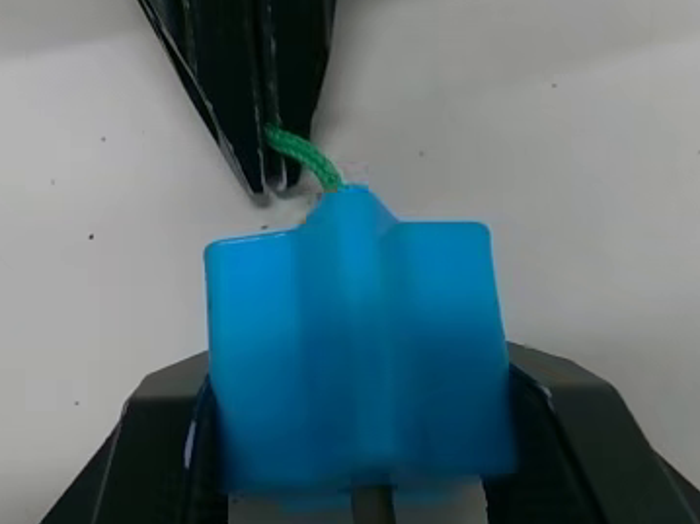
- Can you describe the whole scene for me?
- A bright blue plastic-looking piece sits between dark gripper fingers at the bottom of the view. A short green cord runs from its top to a dark, pointed object above. The background is a pale surface with a few small dark specks.
- What's the 3D distance the blue block at pixel (353,363) to the point at (361,14)? Round it. Say it as you would aloud.
- Seven centimetres.
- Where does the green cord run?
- It runs between the tip of the dark object at the top and the top of the blue piece.
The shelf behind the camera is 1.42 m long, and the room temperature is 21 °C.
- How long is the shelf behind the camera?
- 1.42 m
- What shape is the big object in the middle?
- It is a wide, blocky shape with a raised ridge down the middle that narrows to a short neck at the top.
- Determine whether the blue block at pixel (353,363) is located at a distance greater than 4 centimetres from the camera. (yes/no)
- Yes.
